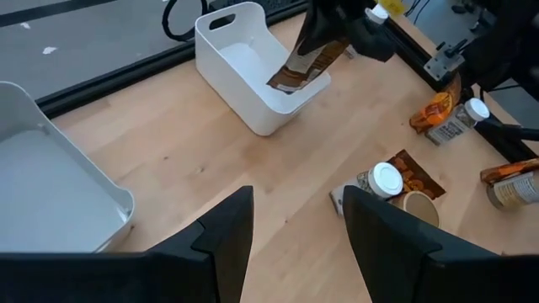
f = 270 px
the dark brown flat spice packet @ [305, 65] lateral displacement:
right by 3.6 cm
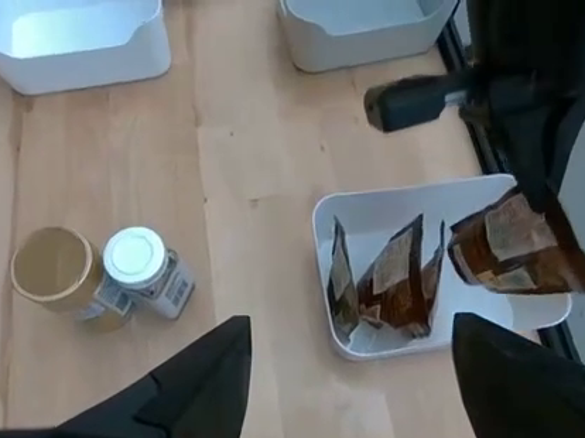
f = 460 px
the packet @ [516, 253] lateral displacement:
right by 12.5 cm
